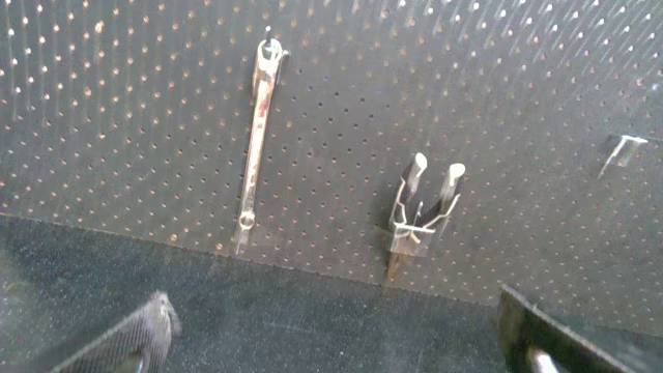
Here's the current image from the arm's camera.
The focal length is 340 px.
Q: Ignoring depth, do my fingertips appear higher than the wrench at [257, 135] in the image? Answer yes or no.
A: no
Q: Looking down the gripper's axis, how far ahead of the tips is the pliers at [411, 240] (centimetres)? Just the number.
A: 25.7
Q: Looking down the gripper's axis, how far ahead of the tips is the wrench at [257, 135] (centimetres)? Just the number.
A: 25.1
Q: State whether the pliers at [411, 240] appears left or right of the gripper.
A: right
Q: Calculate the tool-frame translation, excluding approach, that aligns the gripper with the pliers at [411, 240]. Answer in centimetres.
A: 8.5 to the right / 15.6 down
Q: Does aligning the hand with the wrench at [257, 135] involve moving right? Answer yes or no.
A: no
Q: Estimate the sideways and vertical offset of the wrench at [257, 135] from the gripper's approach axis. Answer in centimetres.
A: 8.4 to the left / 3.0 down
